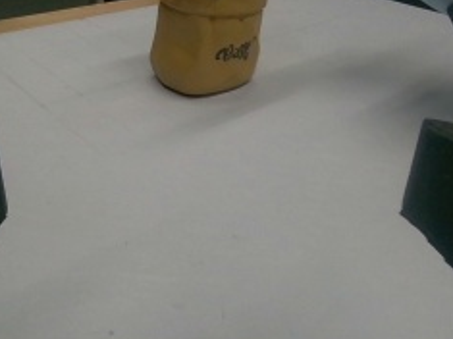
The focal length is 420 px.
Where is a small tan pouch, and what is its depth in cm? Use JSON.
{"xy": [205, 54], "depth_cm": 28.9}
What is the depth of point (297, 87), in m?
0.336
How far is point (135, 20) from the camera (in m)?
0.449
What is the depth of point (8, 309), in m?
0.159
